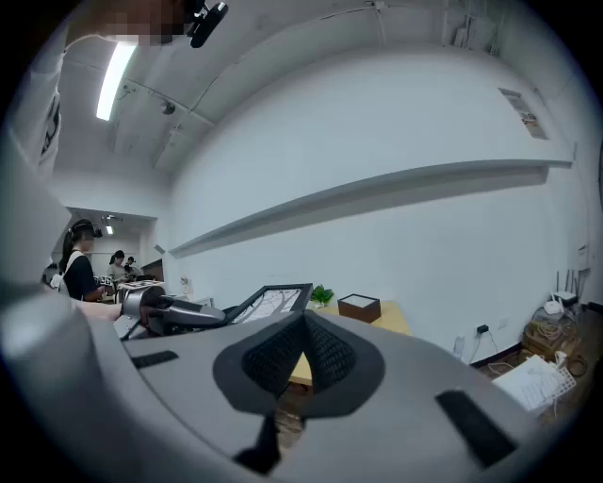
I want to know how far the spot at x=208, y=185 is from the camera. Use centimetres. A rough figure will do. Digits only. 148
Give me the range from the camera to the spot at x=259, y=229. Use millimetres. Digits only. 1297
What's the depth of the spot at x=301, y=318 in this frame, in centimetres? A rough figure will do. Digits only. 10
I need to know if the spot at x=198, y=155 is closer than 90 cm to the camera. No
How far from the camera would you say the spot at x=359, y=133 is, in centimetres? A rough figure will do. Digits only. 78
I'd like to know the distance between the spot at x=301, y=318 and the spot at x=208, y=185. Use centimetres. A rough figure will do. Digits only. 194
